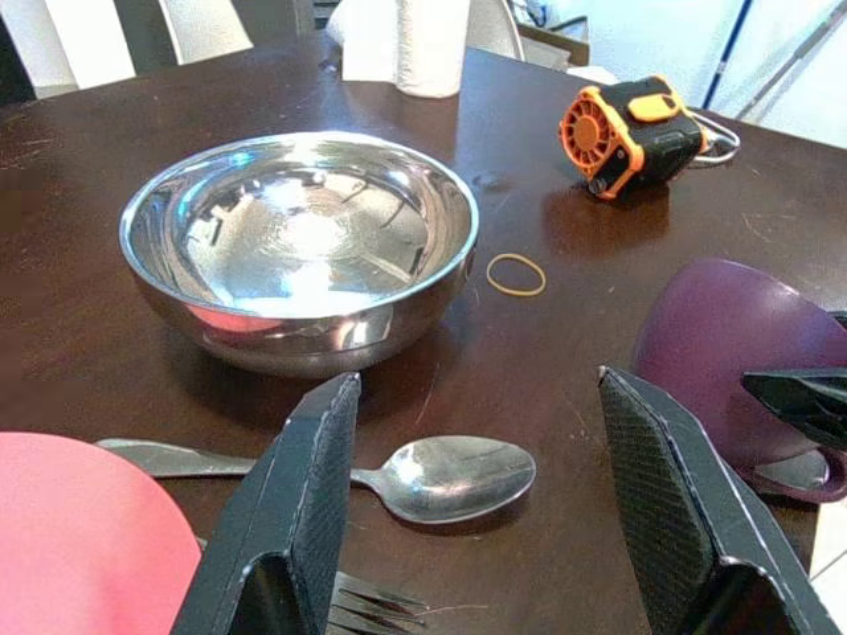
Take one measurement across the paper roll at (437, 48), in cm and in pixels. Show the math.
Actual size ≈ 7.0 cm
Edges: (399, 47), (464, 49)
Size in the image = √((464 - 399)² + (49 - 47)²) = 65 px
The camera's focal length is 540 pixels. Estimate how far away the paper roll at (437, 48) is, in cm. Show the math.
Distance from the camera = focal length · actual size / size in the image = 540 · 7.0 / 65 = 58.2 cm
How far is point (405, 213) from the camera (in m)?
0.315
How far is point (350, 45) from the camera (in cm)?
59.8
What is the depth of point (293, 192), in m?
0.319
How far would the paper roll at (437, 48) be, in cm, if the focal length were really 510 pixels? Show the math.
Distance from the camera = focal length · actual size / size in the image = 510 · 7.0 / 65 = 54.9 cm
